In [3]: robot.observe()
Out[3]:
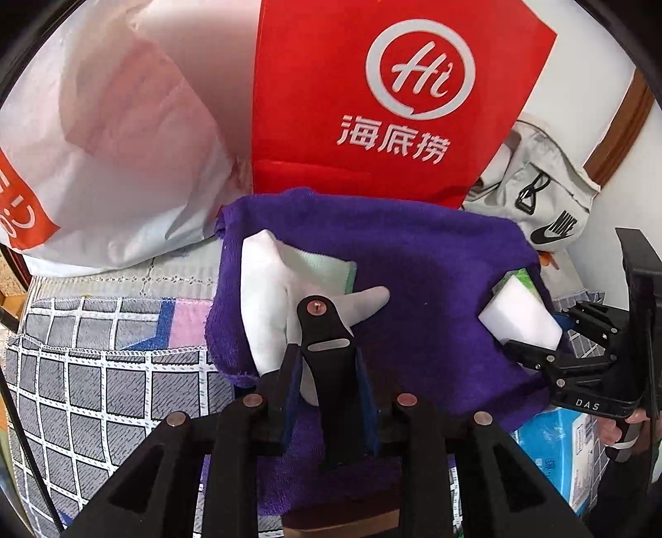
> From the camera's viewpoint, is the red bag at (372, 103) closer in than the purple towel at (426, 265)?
Yes.
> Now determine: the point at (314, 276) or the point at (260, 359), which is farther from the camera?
point at (314, 276)
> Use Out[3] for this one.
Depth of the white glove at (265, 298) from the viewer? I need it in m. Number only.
0.129
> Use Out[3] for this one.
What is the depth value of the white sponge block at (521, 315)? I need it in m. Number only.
0.166
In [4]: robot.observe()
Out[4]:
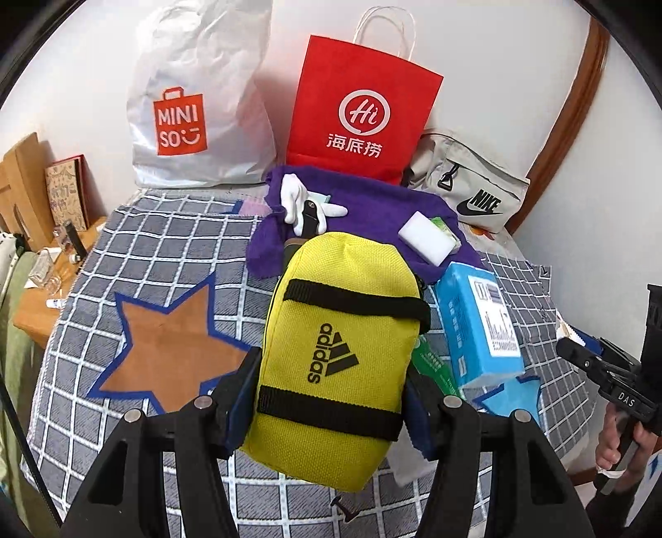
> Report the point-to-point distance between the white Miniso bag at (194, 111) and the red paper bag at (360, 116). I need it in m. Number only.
0.256
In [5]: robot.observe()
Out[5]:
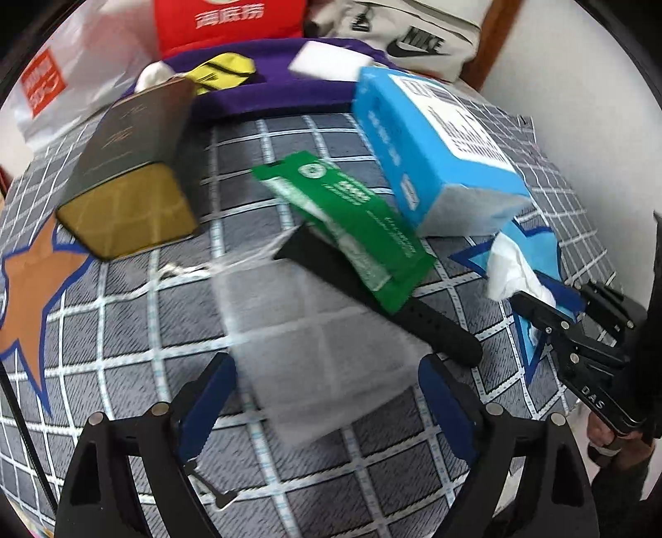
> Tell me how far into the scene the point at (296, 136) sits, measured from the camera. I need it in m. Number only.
0.181
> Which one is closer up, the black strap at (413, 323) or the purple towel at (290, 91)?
black strap
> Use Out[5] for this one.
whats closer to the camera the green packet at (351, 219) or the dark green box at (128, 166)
dark green box
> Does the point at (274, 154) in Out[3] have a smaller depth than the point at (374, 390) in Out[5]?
No.
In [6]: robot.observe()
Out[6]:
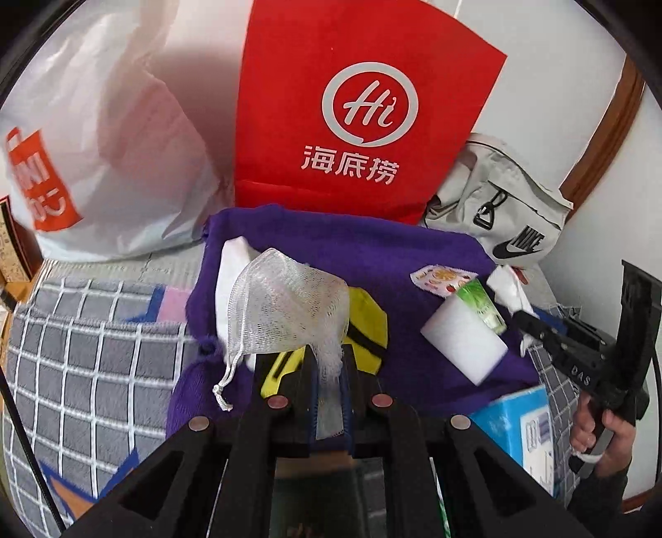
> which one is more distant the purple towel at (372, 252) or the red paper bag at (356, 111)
purple towel
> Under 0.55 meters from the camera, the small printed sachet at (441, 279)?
Yes.
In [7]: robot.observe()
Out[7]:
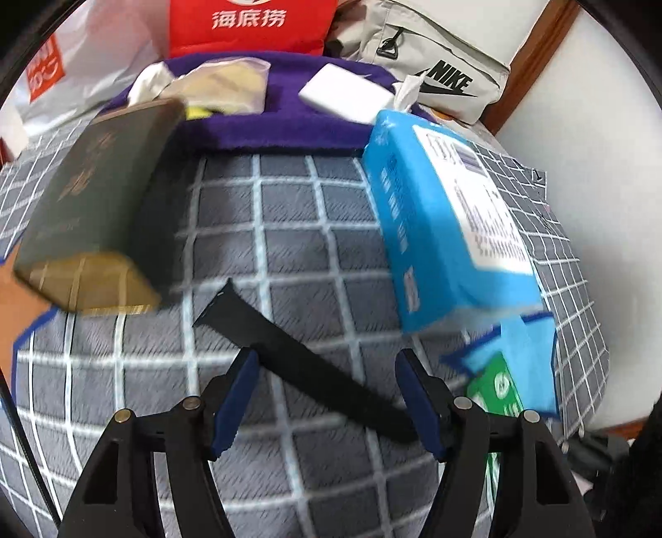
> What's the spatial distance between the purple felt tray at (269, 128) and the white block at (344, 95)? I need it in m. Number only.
0.091
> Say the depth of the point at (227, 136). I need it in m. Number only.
0.148
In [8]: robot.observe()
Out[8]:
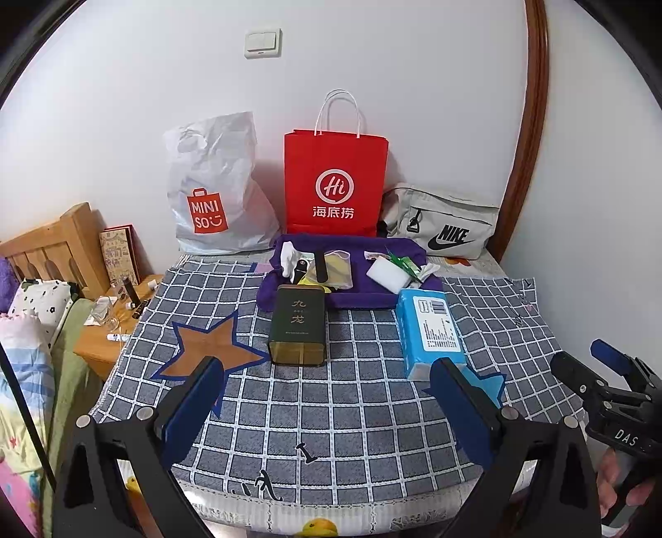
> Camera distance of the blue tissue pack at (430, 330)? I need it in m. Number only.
0.367
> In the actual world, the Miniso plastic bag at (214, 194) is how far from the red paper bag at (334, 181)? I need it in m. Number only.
0.260
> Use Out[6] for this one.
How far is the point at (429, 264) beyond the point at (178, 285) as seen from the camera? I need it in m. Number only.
0.095
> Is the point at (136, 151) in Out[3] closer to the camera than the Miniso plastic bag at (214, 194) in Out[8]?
Yes.
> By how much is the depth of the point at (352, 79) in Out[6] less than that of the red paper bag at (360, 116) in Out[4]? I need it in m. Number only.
0.193
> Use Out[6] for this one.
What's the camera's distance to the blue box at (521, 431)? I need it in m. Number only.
0.145
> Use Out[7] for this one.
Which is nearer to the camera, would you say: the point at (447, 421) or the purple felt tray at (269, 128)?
point at (447, 421)
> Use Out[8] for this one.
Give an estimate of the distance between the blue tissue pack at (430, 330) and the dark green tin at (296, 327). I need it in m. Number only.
0.202
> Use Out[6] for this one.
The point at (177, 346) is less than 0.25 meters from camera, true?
Yes.
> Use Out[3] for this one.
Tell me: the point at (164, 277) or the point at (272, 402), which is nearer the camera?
point at (272, 402)
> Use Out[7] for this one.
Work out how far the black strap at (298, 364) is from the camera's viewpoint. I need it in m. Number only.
0.122
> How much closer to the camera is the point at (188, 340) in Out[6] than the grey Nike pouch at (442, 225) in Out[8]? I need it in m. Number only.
0.404
